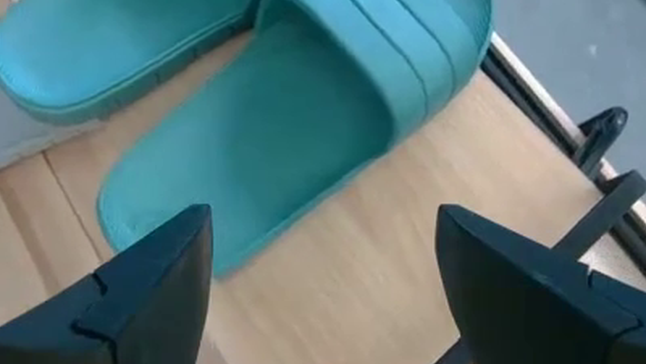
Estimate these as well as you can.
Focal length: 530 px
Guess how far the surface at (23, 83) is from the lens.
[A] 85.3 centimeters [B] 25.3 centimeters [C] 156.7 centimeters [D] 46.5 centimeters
B
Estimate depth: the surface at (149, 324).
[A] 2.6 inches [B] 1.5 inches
A
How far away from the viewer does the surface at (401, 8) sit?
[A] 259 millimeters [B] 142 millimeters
A
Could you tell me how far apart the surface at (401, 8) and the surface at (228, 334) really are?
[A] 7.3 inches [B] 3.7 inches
A
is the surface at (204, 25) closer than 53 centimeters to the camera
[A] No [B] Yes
B
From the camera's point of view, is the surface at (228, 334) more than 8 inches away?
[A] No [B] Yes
B
